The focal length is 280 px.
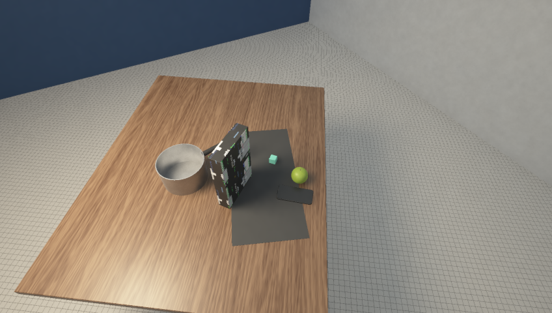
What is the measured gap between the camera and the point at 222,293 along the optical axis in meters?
0.957

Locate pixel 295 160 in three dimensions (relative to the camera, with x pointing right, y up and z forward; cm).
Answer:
(9.2, -2.0, 135.1)

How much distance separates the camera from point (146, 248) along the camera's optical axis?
1.055 metres

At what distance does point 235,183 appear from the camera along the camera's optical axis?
3.730 feet

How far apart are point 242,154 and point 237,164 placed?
0.042 m

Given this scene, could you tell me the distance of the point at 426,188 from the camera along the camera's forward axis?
7.671 ft

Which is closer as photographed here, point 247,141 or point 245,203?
point 247,141

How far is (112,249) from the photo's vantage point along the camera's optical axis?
1051mm

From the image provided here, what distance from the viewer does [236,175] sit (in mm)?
1116

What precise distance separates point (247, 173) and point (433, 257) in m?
1.550

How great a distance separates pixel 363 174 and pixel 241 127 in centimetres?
164.2

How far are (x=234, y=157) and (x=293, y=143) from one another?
0.458 metres

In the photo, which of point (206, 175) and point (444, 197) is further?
point (444, 197)

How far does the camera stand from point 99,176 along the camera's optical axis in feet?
4.167

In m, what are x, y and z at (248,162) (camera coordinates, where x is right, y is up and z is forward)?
(-0.116, -0.026, 1.191)

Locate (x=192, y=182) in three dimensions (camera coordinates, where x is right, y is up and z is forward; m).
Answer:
(-0.346, -0.109, 1.170)

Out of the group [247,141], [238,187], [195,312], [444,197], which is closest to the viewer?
[195,312]

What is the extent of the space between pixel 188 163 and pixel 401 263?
5.114ft

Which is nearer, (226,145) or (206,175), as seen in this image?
(226,145)

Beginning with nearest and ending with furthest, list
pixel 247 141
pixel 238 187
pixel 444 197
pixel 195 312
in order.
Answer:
1. pixel 195 312
2. pixel 247 141
3. pixel 238 187
4. pixel 444 197

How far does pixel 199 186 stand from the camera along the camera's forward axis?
1221 mm

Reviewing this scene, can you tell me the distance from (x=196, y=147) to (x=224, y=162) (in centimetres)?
33.0

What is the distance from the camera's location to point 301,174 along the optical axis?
3.986 feet
